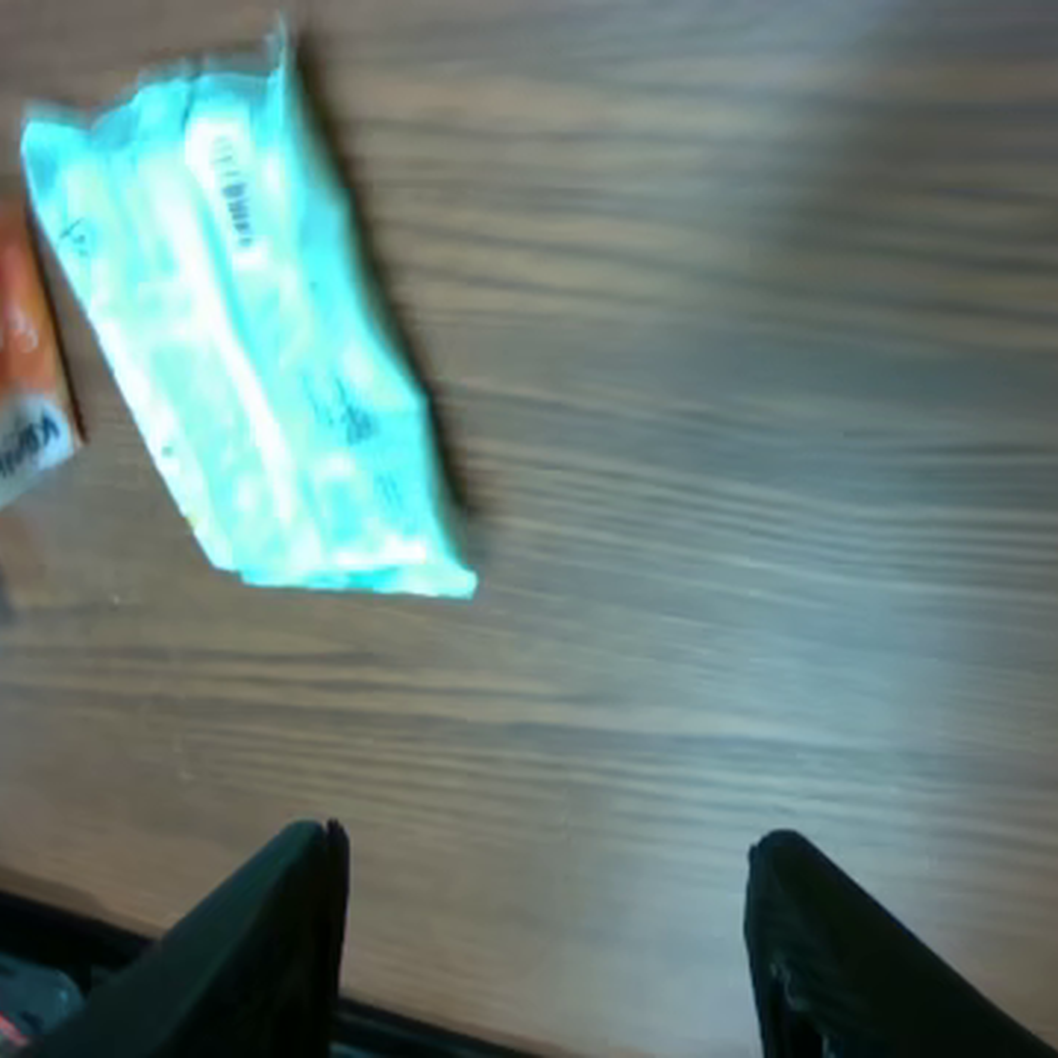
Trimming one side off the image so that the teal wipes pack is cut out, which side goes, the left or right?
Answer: Left.
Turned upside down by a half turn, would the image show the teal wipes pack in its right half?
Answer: Yes.
